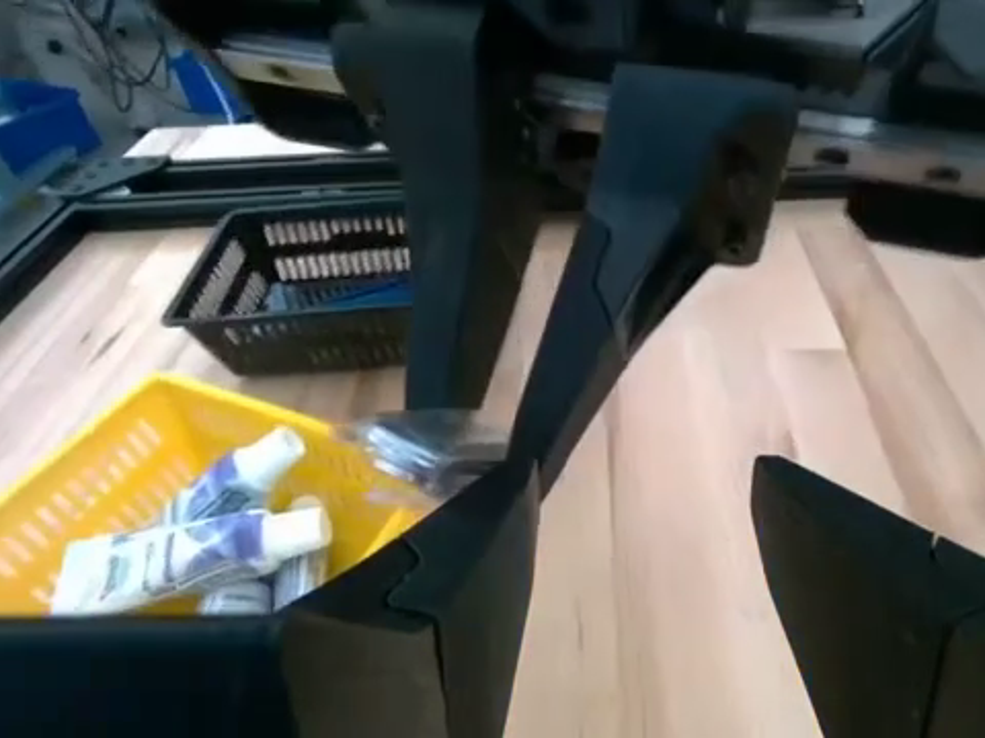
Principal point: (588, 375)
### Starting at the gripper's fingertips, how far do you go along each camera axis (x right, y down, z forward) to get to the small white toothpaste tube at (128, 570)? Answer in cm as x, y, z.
(-17.9, 5.3, 13.2)

